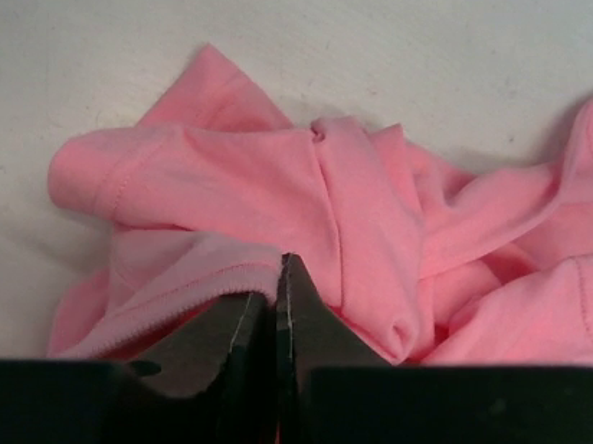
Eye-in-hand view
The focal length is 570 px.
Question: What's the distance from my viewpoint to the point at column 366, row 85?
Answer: 25.8 cm

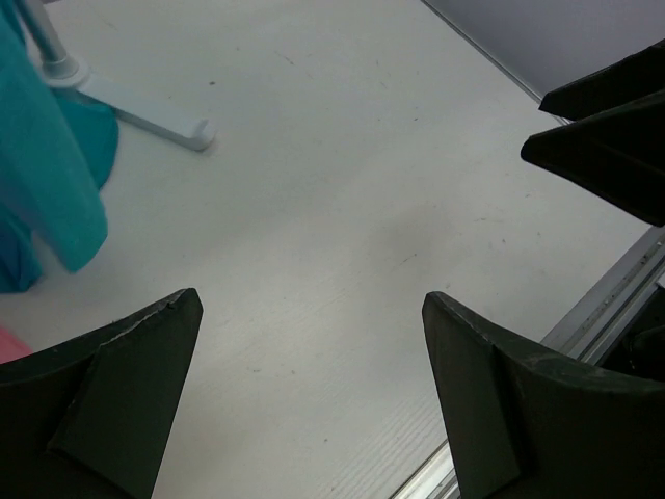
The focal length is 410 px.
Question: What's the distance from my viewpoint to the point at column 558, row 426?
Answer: 6.3 cm

